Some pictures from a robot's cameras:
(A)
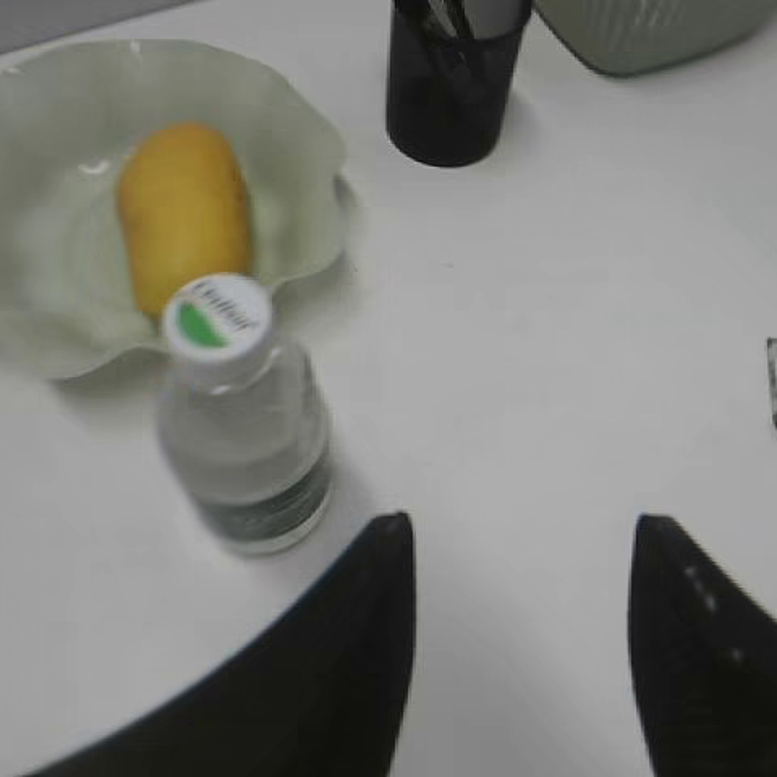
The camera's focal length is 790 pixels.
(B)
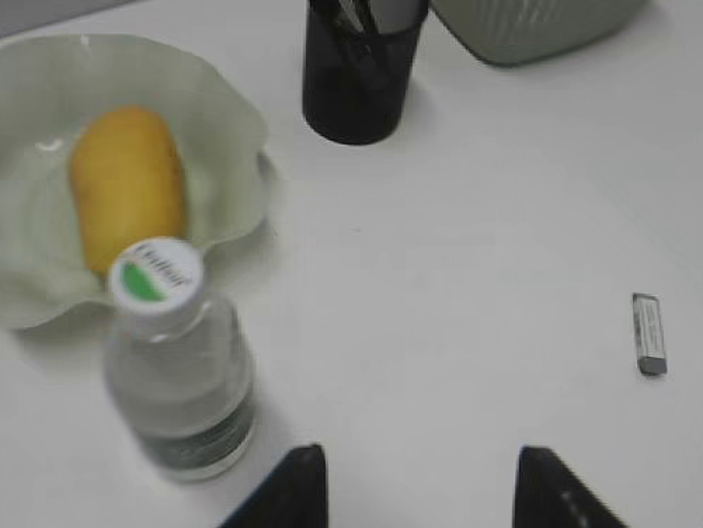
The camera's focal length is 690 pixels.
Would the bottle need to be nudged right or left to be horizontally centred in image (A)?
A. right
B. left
A
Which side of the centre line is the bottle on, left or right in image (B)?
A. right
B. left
B
